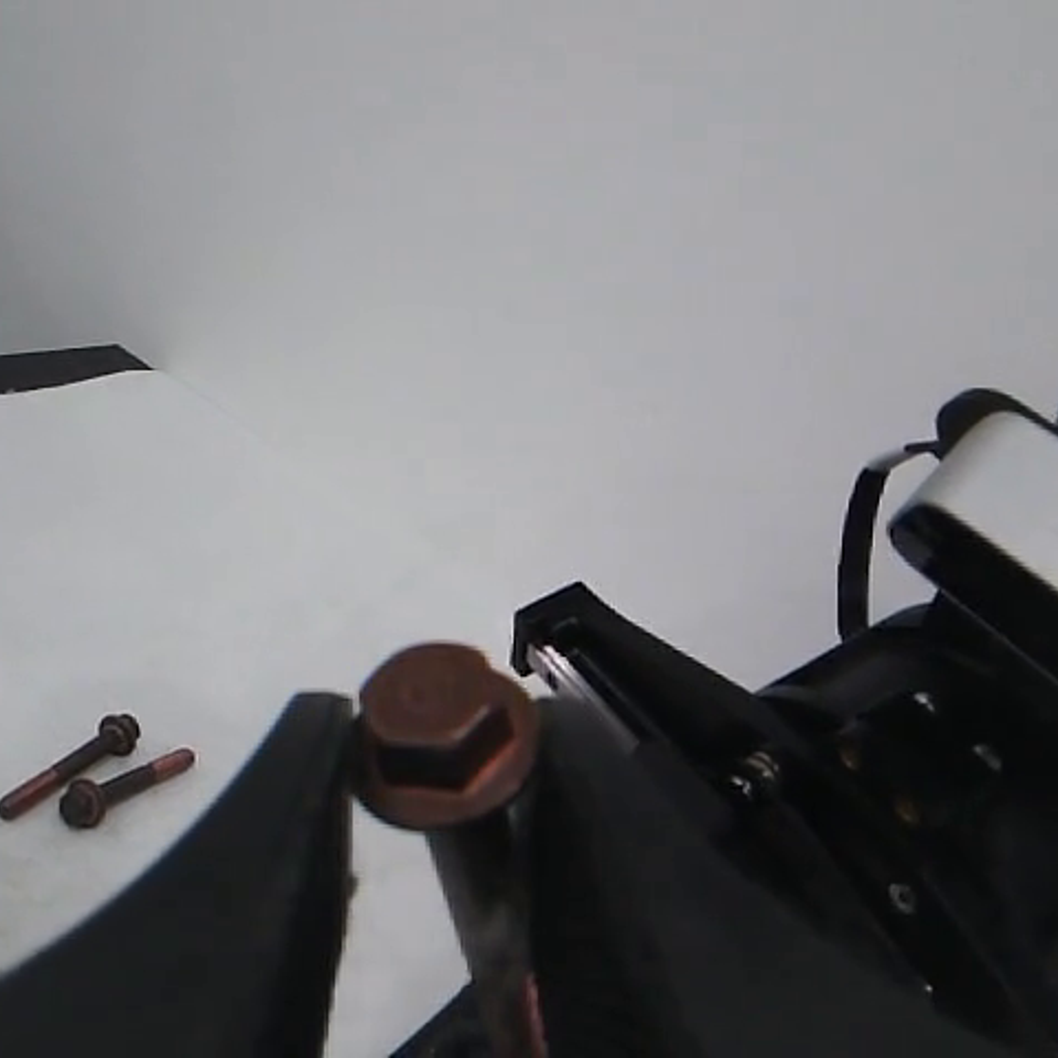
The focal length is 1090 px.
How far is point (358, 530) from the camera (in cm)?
80.3
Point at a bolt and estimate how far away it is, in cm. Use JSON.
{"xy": [120, 732], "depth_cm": 48.8}
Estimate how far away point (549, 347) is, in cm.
72.6
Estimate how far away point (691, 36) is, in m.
0.64
